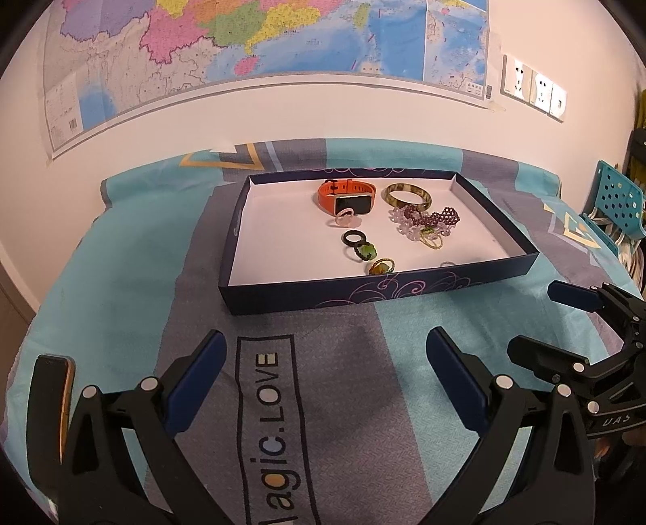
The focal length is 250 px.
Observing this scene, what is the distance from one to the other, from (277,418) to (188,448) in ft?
0.201

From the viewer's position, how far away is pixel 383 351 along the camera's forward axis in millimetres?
157

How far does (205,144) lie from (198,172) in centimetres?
4.8

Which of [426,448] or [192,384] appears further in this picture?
[426,448]

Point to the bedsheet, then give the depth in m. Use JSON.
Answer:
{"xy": [265, 404], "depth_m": 0.128}

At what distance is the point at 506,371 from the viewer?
0.442ft

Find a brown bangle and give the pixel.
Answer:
[405, 195]

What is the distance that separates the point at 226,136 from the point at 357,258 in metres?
0.297

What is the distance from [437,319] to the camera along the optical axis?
0.175 m

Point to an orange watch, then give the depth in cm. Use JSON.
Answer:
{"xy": [343, 195], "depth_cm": 25.4}

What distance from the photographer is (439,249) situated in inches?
9.14

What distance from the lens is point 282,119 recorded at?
13.27 inches

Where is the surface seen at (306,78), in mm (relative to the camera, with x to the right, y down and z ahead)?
(-28, -271, 296)

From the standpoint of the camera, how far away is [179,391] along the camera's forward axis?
0.063 m

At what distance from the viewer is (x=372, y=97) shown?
0.324 m

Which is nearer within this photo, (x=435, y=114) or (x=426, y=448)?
(x=426, y=448)

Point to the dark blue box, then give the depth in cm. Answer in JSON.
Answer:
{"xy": [307, 292], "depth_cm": 16.7}

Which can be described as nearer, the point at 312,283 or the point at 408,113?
the point at 312,283

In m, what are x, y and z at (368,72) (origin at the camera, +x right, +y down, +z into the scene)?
(0.065, -0.287, 0.295)

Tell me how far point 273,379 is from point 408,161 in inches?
15.01

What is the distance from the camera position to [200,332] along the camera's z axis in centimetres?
16.2
